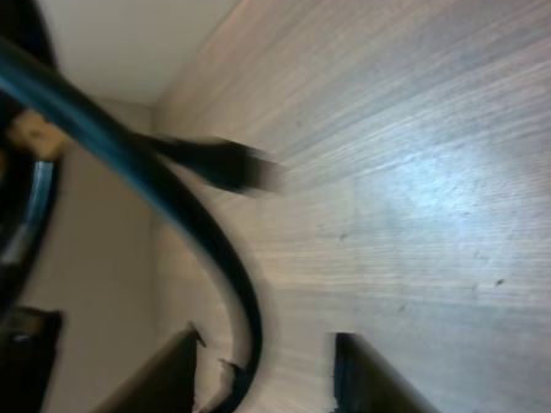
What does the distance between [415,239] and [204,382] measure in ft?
1.502

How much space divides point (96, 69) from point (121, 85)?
7.6 cm

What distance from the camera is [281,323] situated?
17.54 inches

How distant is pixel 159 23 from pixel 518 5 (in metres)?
0.500

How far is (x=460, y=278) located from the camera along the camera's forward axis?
267 millimetres

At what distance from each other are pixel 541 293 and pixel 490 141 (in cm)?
9.5

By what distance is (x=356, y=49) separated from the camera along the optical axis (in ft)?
1.168

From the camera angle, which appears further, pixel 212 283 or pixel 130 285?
pixel 130 285

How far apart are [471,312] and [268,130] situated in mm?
301

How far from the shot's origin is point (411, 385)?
0.298 meters

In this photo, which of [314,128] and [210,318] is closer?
[314,128]

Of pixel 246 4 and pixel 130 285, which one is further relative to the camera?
pixel 130 285

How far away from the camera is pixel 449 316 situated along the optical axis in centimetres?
27.3

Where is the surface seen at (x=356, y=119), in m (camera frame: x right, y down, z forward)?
(0.071, -0.077, 0.354)

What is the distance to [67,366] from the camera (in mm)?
753

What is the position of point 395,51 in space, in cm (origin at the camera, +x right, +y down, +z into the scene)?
(9.6, -12.4, 31.8)

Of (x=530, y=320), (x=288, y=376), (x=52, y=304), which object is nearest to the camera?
(x=530, y=320)

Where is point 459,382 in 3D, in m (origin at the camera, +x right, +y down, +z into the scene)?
(0.123, 0.118, 0.266)

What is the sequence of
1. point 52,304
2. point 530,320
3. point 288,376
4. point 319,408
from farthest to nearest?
point 52,304 → point 288,376 → point 319,408 → point 530,320

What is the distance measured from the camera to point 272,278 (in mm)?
463

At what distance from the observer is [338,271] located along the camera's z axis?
368 mm

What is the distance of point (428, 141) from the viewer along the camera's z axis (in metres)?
0.291

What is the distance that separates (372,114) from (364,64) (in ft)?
0.154
